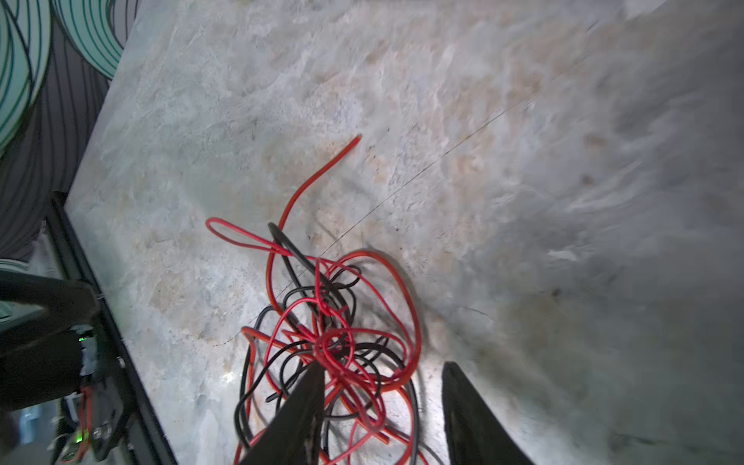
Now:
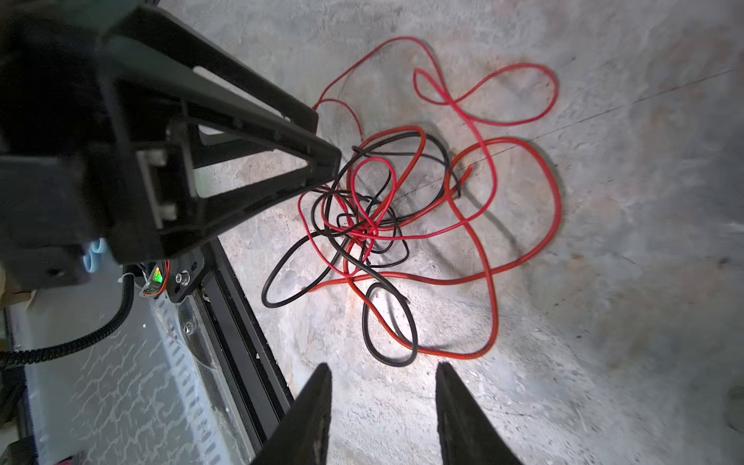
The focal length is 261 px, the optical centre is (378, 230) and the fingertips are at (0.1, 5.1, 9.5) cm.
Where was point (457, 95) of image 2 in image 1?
[307, 182]
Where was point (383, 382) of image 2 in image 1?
out of view
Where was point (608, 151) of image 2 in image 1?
[434, 206]
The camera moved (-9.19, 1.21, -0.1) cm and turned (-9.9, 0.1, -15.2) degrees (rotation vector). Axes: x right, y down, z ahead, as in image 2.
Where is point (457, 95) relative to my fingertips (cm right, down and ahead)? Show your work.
Same point in image 1: (307, 182)
Lens distortion: small
Corrected for the turn = (307, 182) rotated by (9.9, -0.1, 15.2) degrees = (325, 115)
Parallax in x = 325 - 457 = -132 px
Pixels from centre = 325 - 378 = -53 px
Depth = (focal length × move right - pixels from centre × move ahead) / parallax = (261 × (-9.19) - (-53) × (-0.1)) / (-132) = (-2398.59 - 5.3) / (-132) = -2403.89 / (-132) = 18.2 cm
Right of the camera ≈ 5.5 cm
Down from the camera ≈ -8.8 cm
Offset = (right, down, depth) - fingertips = (5.5, -8.8, 18.2) - (0.1, 5.1, 9.5) = (5.4, -13.9, 8.7) cm
Would closing now pinch that exact spot? no
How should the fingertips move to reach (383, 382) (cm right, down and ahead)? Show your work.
Same point in image 1: out of view, so can't triangulate
Depth by eye ≈ 18.7 cm
Right of the camera ≈ 0.4 cm
Down from the camera ≈ 10.2 cm
Offset = (right, down, depth) - fingertips = (0.4, 10.2, 18.7) - (0.1, 5.1, 9.5) = (0.3, 5.1, 9.2) cm
Would closing now pinch that exact spot? no
